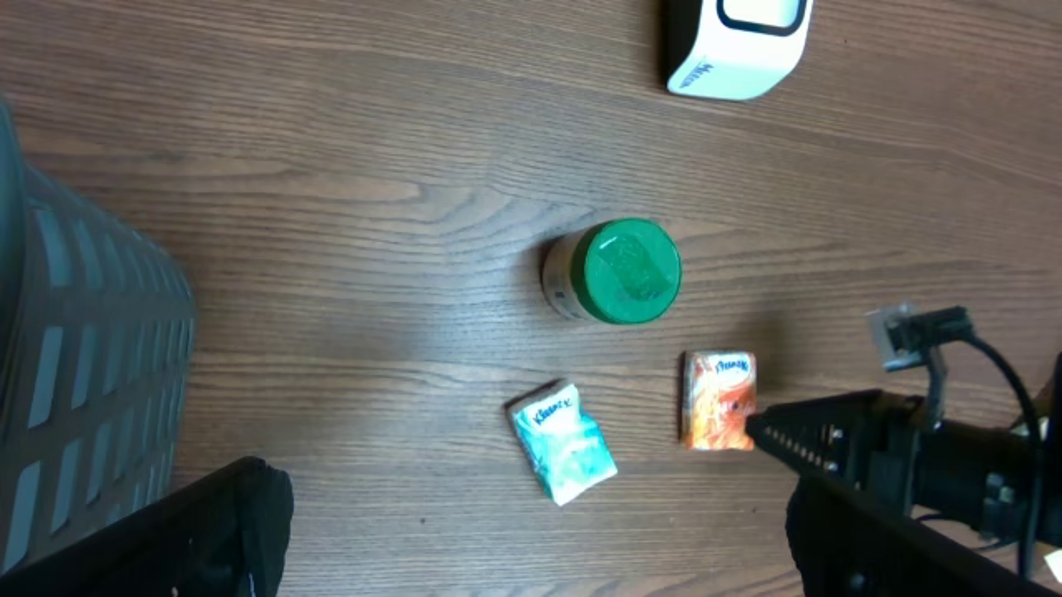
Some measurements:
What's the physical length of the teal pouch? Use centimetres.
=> End to end, the teal pouch spans about 7.6 cm.
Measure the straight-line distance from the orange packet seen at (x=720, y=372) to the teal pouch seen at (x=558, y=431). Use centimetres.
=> The orange packet seen at (x=720, y=372) and the teal pouch seen at (x=558, y=431) are 13.5 cm apart.
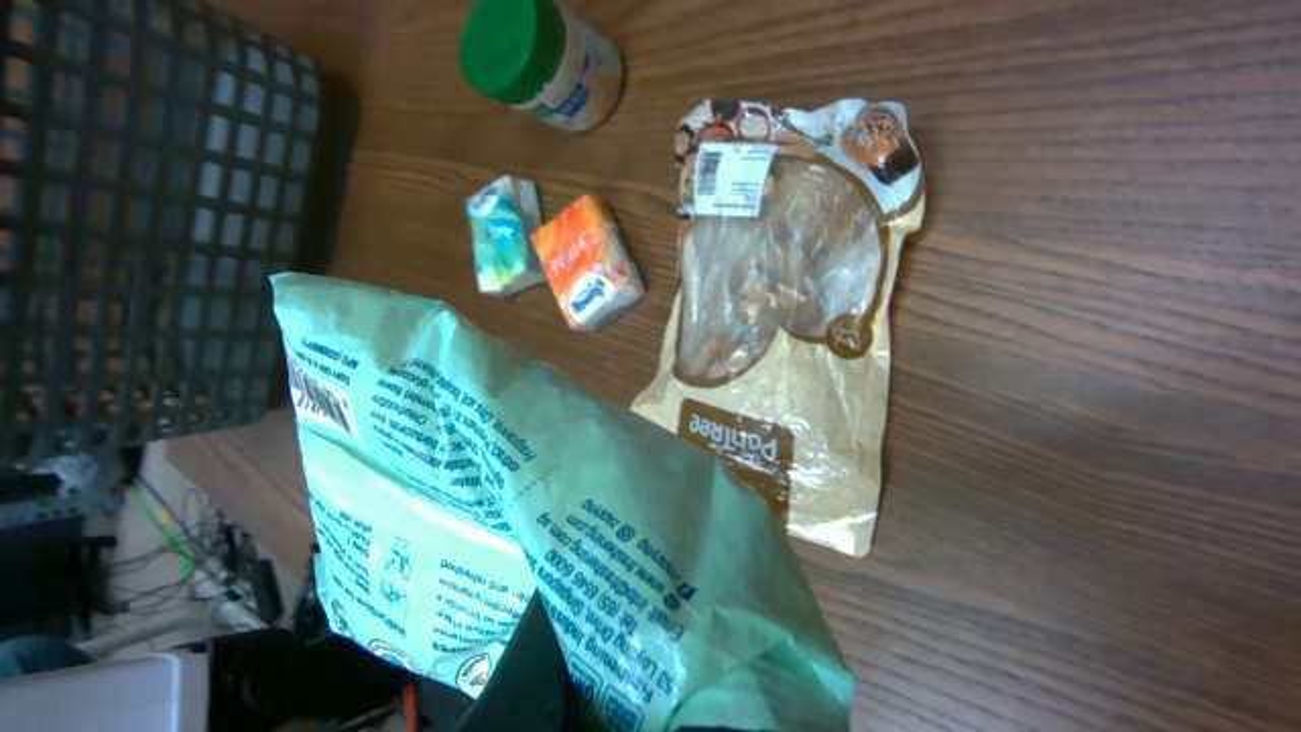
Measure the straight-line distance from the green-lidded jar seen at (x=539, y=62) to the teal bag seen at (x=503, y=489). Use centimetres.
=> The green-lidded jar seen at (x=539, y=62) and the teal bag seen at (x=503, y=489) are 34.8 cm apart.
